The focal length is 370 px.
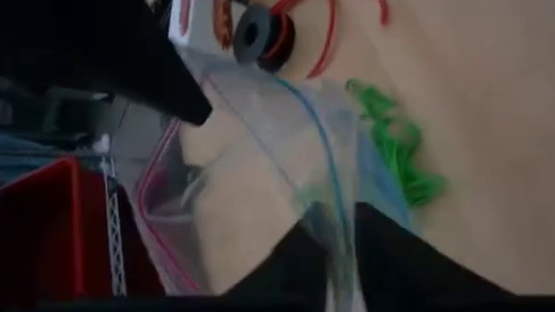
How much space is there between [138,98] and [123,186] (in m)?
1.243

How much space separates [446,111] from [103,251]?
1103 mm

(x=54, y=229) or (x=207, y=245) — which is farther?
(x=54, y=229)

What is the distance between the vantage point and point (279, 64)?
39.9 cm

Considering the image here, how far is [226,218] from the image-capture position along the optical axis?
465 mm

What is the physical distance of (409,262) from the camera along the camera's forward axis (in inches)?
2.67

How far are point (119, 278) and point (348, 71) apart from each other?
102.5 cm

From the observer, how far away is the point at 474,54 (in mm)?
239

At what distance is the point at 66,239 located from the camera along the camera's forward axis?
1213mm

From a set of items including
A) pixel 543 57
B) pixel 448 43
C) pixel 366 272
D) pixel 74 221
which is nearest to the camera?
pixel 366 272

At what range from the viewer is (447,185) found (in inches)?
9.76

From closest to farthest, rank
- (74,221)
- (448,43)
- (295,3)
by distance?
(448,43)
(295,3)
(74,221)

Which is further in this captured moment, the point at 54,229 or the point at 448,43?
the point at 54,229

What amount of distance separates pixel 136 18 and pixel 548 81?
223 mm

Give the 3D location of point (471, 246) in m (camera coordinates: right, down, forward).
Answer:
(0.127, 0.060, 0.231)

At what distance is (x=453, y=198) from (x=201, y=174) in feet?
1.166

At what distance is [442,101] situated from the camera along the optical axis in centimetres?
25.5

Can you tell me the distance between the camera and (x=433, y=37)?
265 mm

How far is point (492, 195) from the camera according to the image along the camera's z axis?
0.223 meters

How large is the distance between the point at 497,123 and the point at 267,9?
0.819ft

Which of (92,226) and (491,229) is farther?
(92,226)

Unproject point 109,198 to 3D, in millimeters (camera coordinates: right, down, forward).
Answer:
(-526, 135, 1217)

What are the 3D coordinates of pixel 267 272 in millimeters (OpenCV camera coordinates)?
(-2, 21, 66)
